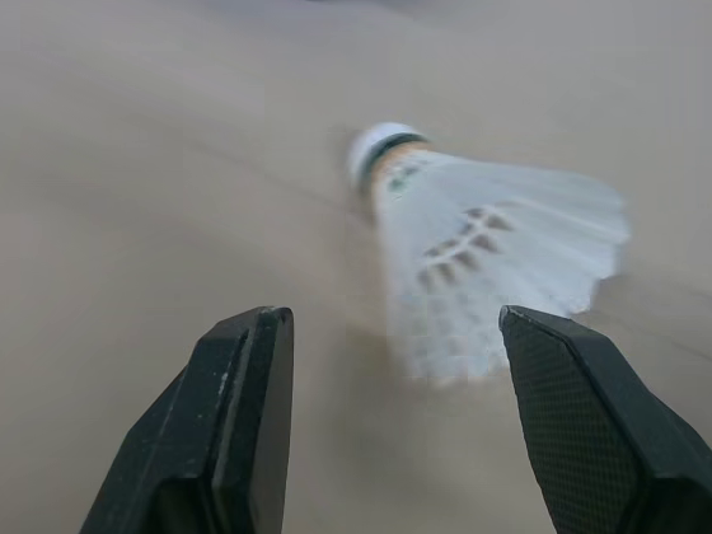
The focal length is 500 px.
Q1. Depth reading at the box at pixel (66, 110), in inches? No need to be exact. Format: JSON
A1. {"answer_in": null}

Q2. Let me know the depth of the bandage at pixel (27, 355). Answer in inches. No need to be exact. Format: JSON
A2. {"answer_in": null}

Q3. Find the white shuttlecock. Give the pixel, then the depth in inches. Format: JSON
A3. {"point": [486, 243], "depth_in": 7}

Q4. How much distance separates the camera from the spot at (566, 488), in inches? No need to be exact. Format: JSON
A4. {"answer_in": 3}

